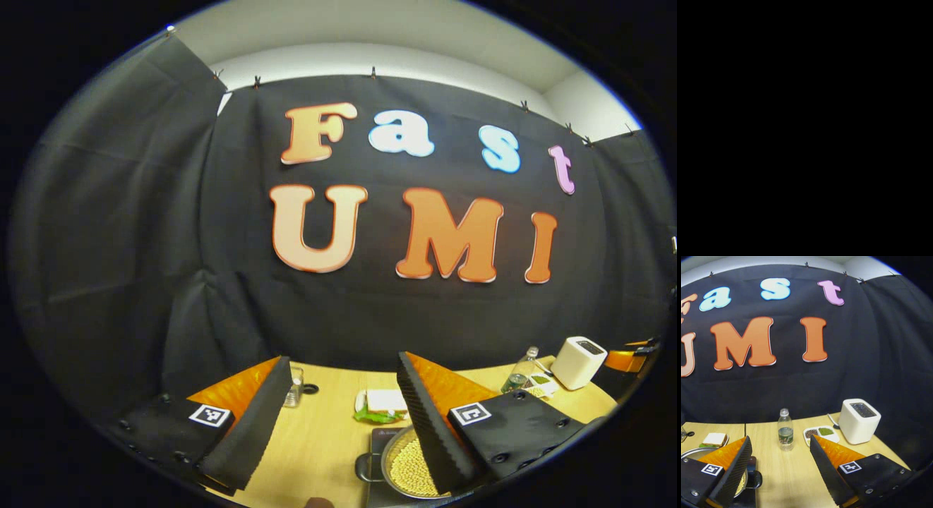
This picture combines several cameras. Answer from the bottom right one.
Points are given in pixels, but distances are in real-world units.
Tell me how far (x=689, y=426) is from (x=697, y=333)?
2.039ft

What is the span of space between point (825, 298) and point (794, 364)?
0.54 m

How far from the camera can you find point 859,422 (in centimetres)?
41.4

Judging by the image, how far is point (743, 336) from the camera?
507mm

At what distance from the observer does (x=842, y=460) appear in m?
0.08

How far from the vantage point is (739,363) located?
0.55m

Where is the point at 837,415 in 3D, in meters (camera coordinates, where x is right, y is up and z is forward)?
(0.190, -0.223, 0.705)

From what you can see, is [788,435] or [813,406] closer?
[788,435]

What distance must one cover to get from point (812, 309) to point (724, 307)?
494mm

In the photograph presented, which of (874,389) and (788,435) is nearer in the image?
(788,435)

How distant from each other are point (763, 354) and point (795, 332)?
0.22 metres

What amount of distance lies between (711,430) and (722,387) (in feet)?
0.92

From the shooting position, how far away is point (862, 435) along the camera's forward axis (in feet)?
1.39

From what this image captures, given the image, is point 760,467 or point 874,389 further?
point 874,389

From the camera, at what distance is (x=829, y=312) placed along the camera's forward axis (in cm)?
65.9

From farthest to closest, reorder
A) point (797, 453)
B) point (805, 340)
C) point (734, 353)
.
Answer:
point (805, 340) > point (734, 353) > point (797, 453)

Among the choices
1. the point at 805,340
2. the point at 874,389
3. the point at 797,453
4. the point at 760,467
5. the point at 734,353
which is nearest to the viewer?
the point at 760,467

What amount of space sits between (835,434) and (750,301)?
0.86 meters

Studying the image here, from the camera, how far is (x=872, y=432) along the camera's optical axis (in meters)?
0.43

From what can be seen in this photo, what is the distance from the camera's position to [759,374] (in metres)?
0.61

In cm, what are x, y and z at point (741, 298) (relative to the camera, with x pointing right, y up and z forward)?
(-30.5, 51.1, 44.1)

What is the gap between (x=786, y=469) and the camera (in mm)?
321

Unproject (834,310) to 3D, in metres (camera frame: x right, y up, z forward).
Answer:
(0.206, 0.509, 0.664)
